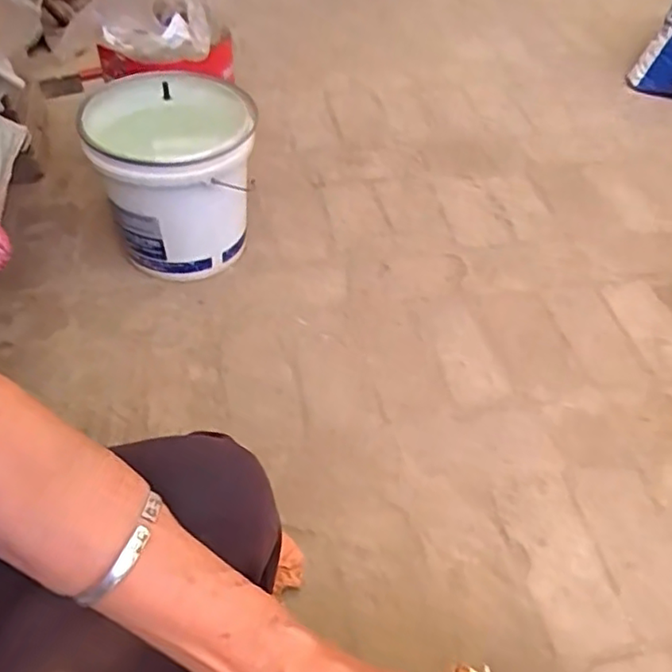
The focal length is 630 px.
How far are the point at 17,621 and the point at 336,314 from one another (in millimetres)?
802

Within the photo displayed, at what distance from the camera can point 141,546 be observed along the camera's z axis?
0.32 metres

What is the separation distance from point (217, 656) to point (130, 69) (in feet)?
3.56

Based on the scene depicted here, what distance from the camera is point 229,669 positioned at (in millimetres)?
304

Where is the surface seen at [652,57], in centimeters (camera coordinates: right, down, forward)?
(78.9, -69.4, 157.0)

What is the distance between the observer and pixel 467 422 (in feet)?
3.16

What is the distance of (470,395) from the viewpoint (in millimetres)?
992

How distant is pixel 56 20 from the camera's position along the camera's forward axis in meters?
1.60

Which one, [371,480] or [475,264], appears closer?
[371,480]

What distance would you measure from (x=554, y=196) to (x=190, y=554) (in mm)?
1248

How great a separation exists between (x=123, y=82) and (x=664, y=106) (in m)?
1.32

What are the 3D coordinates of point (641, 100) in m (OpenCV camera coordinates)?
(0.792, -0.611, 1.633)

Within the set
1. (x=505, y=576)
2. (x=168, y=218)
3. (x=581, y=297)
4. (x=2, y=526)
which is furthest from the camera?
(x=581, y=297)

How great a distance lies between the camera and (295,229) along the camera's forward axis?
125.4 centimetres

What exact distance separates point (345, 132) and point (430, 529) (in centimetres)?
98.9

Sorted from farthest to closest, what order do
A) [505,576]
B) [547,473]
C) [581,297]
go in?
[581,297] > [547,473] > [505,576]

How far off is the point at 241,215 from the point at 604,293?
0.67 meters

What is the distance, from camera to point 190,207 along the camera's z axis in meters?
0.99

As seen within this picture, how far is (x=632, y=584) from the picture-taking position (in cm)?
79.9

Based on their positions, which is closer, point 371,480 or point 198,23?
point 371,480

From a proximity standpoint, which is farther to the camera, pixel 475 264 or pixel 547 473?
pixel 475 264

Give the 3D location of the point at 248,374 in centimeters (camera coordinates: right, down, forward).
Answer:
(-13.9, 6.1, 100.0)

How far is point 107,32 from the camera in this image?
3.724 feet
